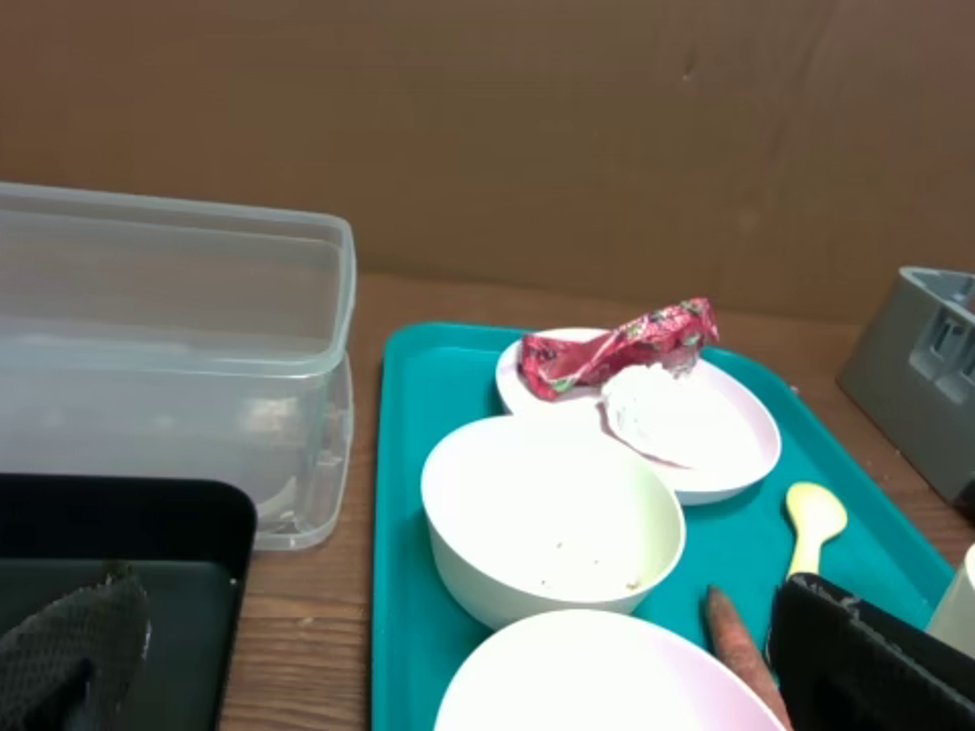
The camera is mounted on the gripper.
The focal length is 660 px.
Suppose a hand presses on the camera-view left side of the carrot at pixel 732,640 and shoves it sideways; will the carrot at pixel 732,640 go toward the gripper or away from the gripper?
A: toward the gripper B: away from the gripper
B
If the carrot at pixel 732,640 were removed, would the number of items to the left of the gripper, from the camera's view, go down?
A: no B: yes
A
